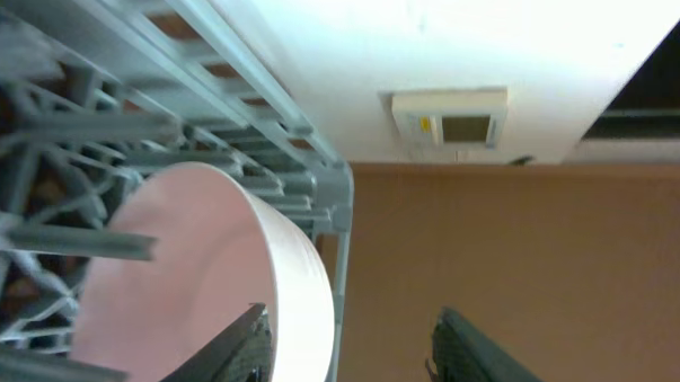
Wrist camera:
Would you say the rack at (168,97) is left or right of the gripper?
Left.
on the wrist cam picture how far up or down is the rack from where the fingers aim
Up 2.7 centimeters.
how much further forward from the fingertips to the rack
About 17.2 centimeters.
